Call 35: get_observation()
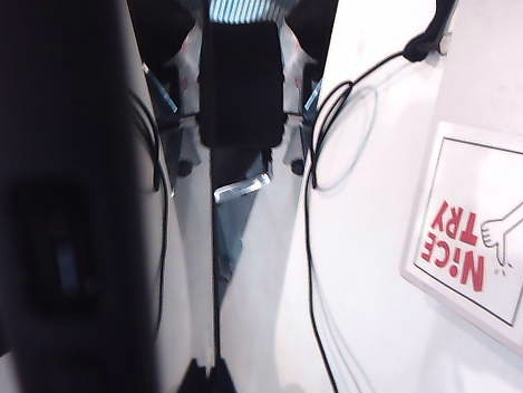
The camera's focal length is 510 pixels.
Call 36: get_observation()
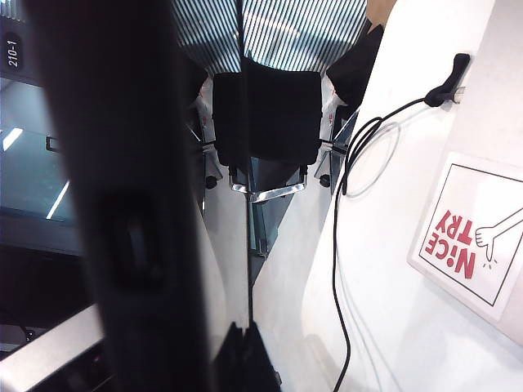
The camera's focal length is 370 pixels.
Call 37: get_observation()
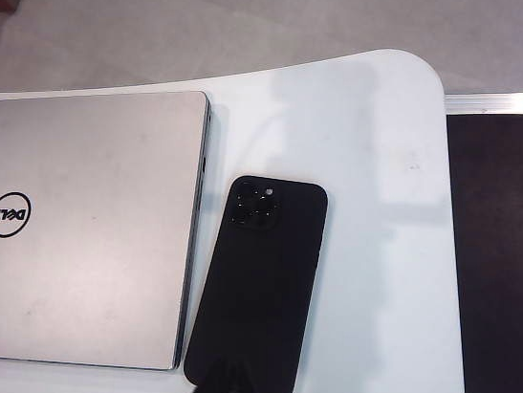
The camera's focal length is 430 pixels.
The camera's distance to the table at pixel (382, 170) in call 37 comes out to 344 millimetres.
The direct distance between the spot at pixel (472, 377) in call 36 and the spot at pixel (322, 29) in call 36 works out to 2033 millimetres.
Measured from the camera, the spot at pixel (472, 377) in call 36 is 251 millimetres away.
